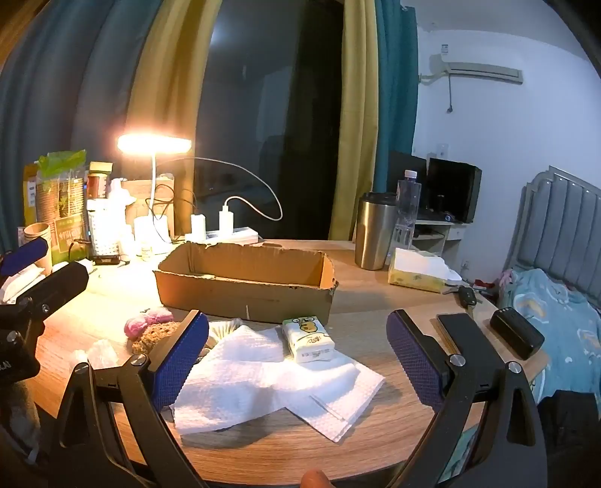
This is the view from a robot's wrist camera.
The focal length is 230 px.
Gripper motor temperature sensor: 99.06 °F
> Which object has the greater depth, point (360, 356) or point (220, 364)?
Point (360, 356).
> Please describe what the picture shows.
The picture shows a wooden desk holding a cardboard box, white tissues, a lit lamp, a tumbler and various other items, with black gripper parts in the foreground and curtains, a window and a bed beyond.
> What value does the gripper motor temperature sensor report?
99.06 °F
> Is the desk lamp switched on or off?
Switched on
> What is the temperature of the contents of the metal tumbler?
The temperature of the tumbler's contents cannot be determined from the photo.
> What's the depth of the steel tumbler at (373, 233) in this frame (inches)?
18.5 in.
